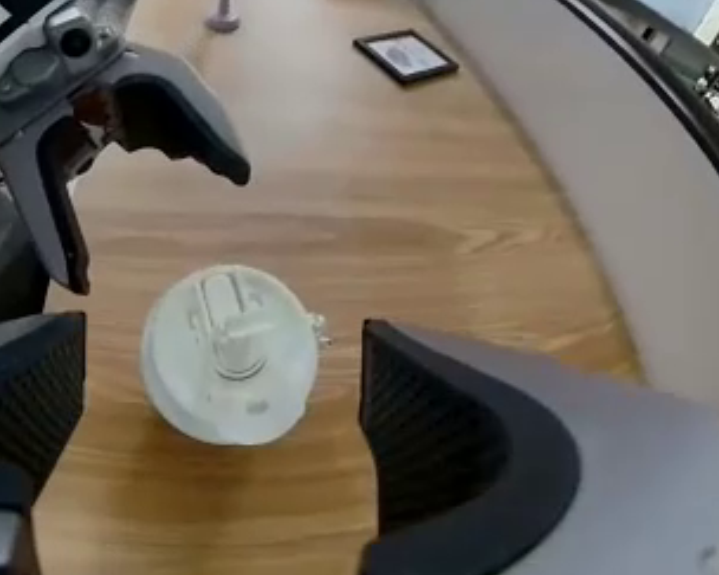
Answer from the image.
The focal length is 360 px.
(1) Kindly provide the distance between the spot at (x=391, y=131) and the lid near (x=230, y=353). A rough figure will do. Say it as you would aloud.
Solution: Fifty-one centimetres
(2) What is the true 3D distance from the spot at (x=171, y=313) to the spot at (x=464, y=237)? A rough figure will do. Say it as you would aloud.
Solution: Forty-five centimetres
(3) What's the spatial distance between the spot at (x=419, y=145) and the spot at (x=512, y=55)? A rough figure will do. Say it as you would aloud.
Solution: Thirty-eight centimetres
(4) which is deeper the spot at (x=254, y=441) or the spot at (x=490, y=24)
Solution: The spot at (x=490, y=24)
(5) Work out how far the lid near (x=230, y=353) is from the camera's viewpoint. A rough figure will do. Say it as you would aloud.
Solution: Sixteen centimetres
